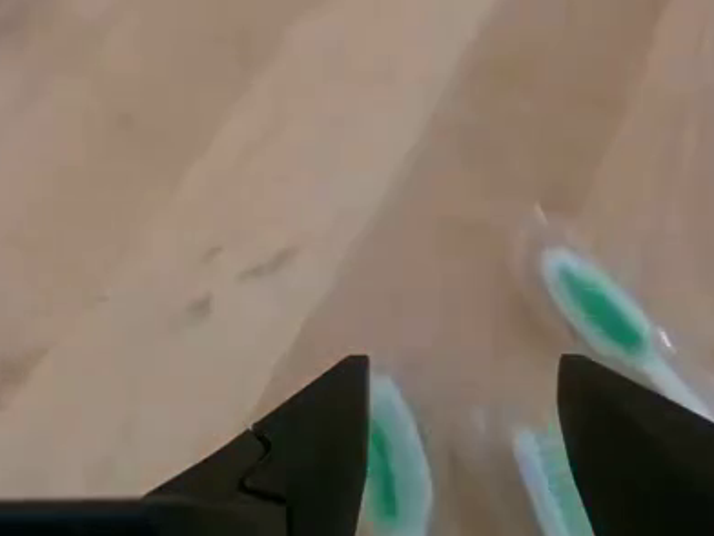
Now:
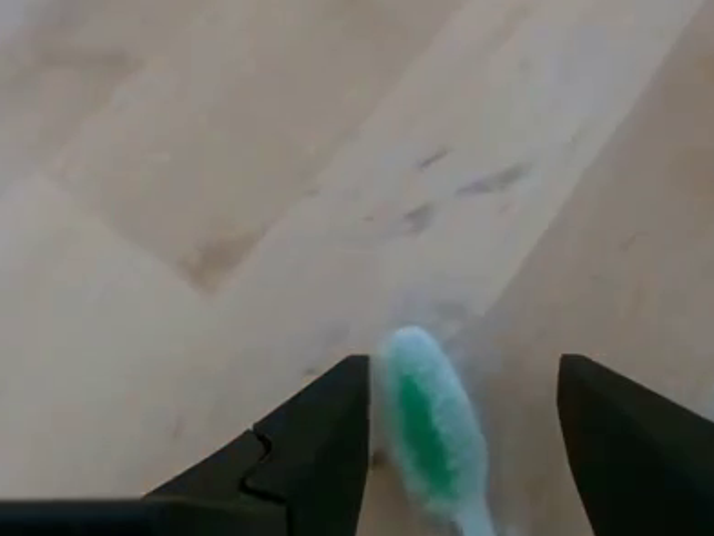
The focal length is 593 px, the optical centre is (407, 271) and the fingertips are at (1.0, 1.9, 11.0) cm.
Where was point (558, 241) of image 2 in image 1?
[329, 309]
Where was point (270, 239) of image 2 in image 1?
[60, 348]
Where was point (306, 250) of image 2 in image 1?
[97, 352]
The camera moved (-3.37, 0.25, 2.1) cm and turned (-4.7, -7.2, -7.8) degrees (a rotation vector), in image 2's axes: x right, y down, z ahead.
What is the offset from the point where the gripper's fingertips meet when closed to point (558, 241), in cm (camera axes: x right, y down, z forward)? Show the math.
Match in image 1: (329, 309)
Lens distortion: small
With the camera's turn undone = (329, 309) rotated by (4.7, 7.2, 7.8) degrees = (403, 254)
Disparity in x = 403 - 558 = -155 px
Pixels from centre = 403 - 407 = -4 px
Depth = (focal length * move right - pixels from centre * move ahead) / disparity = (593 * (-3.37) - (-4) * 2.1) / (-155) = (-1998.41 - (-8.4)) / (-155) = -1990.01 / (-155) = 12.8 cm
Right of the camera = (x - centre x) * depth / focal length = (558 - 407) * 12.8 / 593 = 3.3 cm
Down from the camera = (y - centre y) * depth / focal length = (241 - 271) * 12.8 / 593 = -0.6 cm
From the fingertips = (right, down, depth) - fingertips = (3.3, -0.6, 12.8) - (1.0, 1.9, 11.0) = (2.3, -2.5, 1.8) cm
Is that point where the fingertips would close? no
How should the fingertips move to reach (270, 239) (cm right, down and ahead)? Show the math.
Match in image 1: (60, 348)
Lens distortion: small
With the camera's turn undone = (60, 348) rotated by (4.7, 7.2, 7.8) degrees = (151, 256)
Disparity in x = 151 - 270 = -119 px
Pixels from centre = 151 - 407 = -256 px
Depth = (focal length * move right - pixels from centre * move ahead) / disparity = (593 * (-3.37) - (-256) * 2.1) / (-119) = (-1998.41 - (-537.6)) / (-119) = -1460.81 / (-119) = 12.3 cm
Right of the camera = (x - centre x) * depth / focal length = (270 - 407) * 12.3 / 593 = -2.8 cm
Down from the camera = (y - centre y) * depth / focal length = (239 - 271) * 12.3 / 593 = -0.7 cm
From the fingertips = (right, down, depth) - fingertips = (-2.8, -0.7, 12.3) - (1.0, 1.9, 11.0) = (-3.8, -2.6, 1.3) cm
Is that point where the fingertips would close? no
